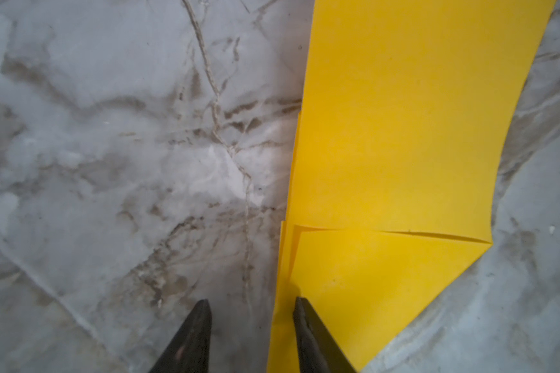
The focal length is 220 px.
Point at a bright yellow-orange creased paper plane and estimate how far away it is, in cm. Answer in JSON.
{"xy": [421, 58], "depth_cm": 10.3}
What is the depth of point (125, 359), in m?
0.096
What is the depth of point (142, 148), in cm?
10.1
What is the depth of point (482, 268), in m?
0.100
